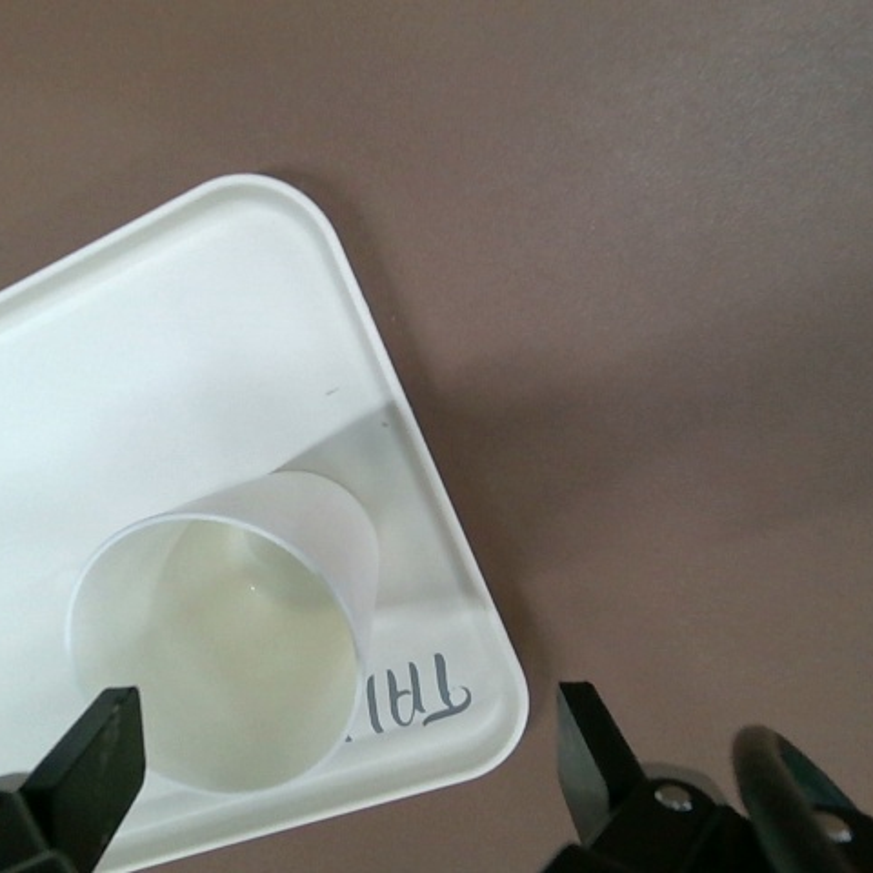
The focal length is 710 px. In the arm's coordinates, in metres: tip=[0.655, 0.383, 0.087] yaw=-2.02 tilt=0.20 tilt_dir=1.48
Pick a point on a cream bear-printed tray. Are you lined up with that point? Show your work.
Cream bear-printed tray: pixel (195, 355)
Going straight down, the gripper lands at: (354, 682)
Gap right in the picture ≈ -0.072 m
Gap up in the picture ≈ 0.074 m
Picture right, in the arm's axes = (cos(yaw), sin(yaw)) = (cos(-2.02), sin(-2.02)) = (-0.434, -0.901)
Picture up, in the arm's axes = (-sin(yaw), cos(yaw)) = (0.901, -0.434)
Move = gap right * picture right + gap up * picture up = -0.072 * (-0.434, -0.901) + 0.074 * (0.901, -0.434) = (0.098, 0.033) m
Target = tip + move = (0.655, 0.383) + (0.098, 0.033) = (0.753, 0.416) m
Length of the move = sqrt(0.098^2 + 0.033^2) = 0.103 m
Lined up (within 0.02 m)? 0.103 >= 0.02, so no
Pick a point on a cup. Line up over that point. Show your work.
Cup: pixel (228, 604)
Going straight down, the gripper lands at: (354, 682)
Gap right in the picture ≈ -0.061 m
Gap up in the picture ≈ -0.013 m, ignoring height (the point only appears above the landing spot because of the viewpoint)
Picture right, in the arm's axes = (cos(yaw), sin(yaw)) = (cos(-2.02), sin(-2.02)) = (-0.434, -0.901)
Picture up, in the arm's axes = (-sin(yaw), cos(yaw)) = (0.901, -0.434)
Move = gap right * picture right + gap up * picture up = -0.061 * (-0.434, -0.901) + (-0.013) * (0.901, -0.434) = (0.015, 0.061) m
Target = tip + move = (0.655, 0.383) + (0.015, 0.061) = (0.670, 0.444) m
Length of the move = sqrt(0.015^2 + 0.061^2) = 0.063 m
Lined up before moving (within 0.02 m)? 0.063 >= 0.02, so no
